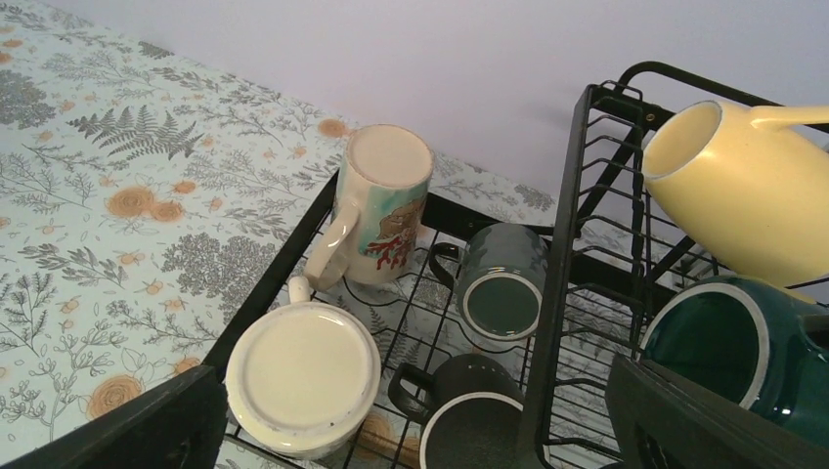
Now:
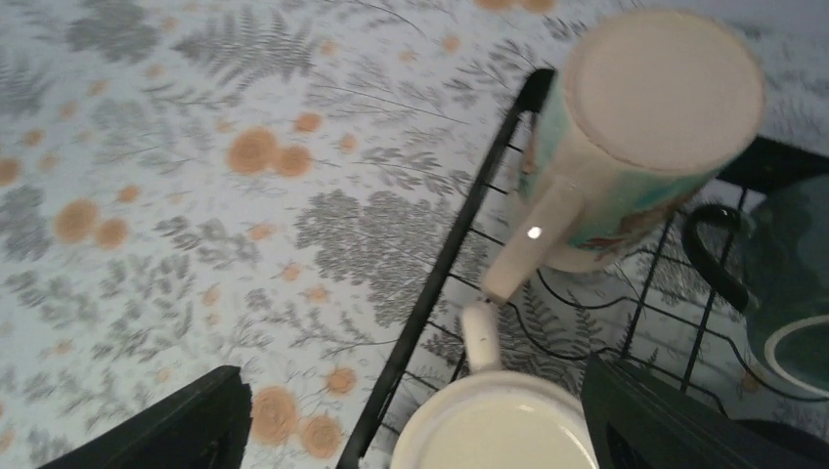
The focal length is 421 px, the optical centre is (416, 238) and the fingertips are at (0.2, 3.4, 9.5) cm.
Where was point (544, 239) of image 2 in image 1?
[339, 234]
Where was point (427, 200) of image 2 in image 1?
[273, 244]
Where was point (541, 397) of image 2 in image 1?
[330, 310]
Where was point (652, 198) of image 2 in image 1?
[388, 205]
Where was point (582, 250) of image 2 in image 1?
[367, 257]
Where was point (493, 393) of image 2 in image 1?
[302, 309]
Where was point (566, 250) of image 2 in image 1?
[358, 258]
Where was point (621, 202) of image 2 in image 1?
[375, 209]
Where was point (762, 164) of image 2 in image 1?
[467, 222]
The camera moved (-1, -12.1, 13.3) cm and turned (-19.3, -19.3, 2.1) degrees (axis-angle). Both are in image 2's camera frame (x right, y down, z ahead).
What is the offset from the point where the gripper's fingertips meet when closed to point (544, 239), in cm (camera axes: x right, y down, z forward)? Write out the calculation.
Match in image 1: (339, 234)
Lens distortion: small
Without the rotation = (339, 234) rotated by (19.3, 19.3, -2.1) degrees = (480, 85)
Parallax in y = 85 − 239 = -154 px
Pixels from centre = 85 − 238 = -153 px
Depth = (focal length × move down − pixels from centre × move ahead) ÷ parallax = (421 × (-12.1) − (-153) × 13.3) ÷ (-154) = (-5094.1 − (-2034.9)) ÷ (-154) = -3059.2 ÷ (-154) = 19.9 cm
Right of the camera = (x − centre x) × depth ÷ focal length = (544 − 416) × 19.9 ÷ 421 = 6.1 cm
Down from the camera = (y − centre y) × depth ÷ focal length = (239 − 238) × 19.9 ÷ 421 = 0.0 cm
From the fingertips = (right, down, depth) − fingertips = (6.1, 0.0, 19.9) − (0.2, 3.4, 9.5) = (5.9, -3.4, 10.4) cm
Between the fingers? no
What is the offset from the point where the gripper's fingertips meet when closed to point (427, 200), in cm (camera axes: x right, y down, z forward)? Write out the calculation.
Match in image 1: (273, 244)
Lens distortion: small
Without the rotation = (273, 244) rotated by (19.3, 19.3, -2.1) degrees = (416, 102)
Parallax in y = 102 − 200 = -98 px
Pixels from centre = 102 − 238 = -136 px
Depth = (focal length × move down − pixels from centre × move ahead) ÷ parallax = (421 × (-12.1) − (-136) × 13.3) ÷ (-98) = (-5094.1 − (-1808.8)) ÷ (-98) = -3285.3 ÷ (-98) = 33.5 cm
Right of the camera = (x − centre x) × depth ÷ focal length = (427 − 416) × 33.5 ÷ 421 = 0.9 cm
Down from the camera = (y − centre y) × depth ÷ focal length = (200 − 238) × 33.5 ÷ 421 = -3.0 cm
From the fingertips = (right, down, depth) − fingertips = (0.9, -3.0, 33.5) − (0.2, 3.4, 9.5) = (0.7, -6.4, 24.0) cm
Between the fingers? no
